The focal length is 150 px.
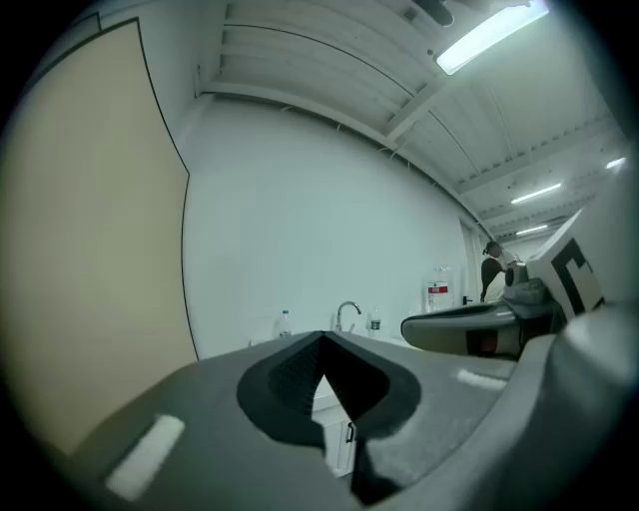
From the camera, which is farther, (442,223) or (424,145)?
(442,223)

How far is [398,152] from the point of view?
1558 millimetres

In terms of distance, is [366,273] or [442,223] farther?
[442,223]

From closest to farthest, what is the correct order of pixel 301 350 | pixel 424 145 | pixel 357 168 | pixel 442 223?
1. pixel 301 350
2. pixel 357 168
3. pixel 424 145
4. pixel 442 223

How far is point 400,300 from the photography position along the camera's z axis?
1241 millimetres

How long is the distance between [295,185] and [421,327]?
110.1 cm

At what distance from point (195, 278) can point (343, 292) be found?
3.006ft

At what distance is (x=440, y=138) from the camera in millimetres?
1364

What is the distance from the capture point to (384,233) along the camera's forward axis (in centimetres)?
129.4

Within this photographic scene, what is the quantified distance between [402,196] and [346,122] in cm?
101.4

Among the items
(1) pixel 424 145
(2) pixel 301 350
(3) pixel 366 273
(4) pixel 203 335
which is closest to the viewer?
(2) pixel 301 350

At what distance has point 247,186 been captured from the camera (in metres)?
0.870

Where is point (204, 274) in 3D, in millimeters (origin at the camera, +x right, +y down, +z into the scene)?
(-631, 105, 695)

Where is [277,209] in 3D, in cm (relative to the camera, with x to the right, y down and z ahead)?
(-28.1, -30.1, 92.8)

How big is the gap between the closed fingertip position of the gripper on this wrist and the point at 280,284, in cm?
79.5

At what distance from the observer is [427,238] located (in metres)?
1.627

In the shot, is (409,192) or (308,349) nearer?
(308,349)

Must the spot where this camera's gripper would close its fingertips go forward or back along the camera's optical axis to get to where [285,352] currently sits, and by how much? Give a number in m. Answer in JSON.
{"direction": "back", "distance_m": 0.035}

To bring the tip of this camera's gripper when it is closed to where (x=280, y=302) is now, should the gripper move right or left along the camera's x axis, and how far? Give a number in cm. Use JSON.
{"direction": "left", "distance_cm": 24.4}

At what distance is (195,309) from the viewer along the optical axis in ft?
2.104

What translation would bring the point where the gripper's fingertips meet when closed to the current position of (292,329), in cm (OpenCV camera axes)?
(-17.8, 39.0, 72.6)

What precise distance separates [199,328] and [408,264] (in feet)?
5.630

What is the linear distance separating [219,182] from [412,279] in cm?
180.6

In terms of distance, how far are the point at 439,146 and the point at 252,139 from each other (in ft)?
7.664

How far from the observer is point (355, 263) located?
43.22 inches

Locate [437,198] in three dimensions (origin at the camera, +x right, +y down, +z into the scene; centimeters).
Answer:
(194.7, -96.0, 204.8)

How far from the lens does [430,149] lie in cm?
157.0
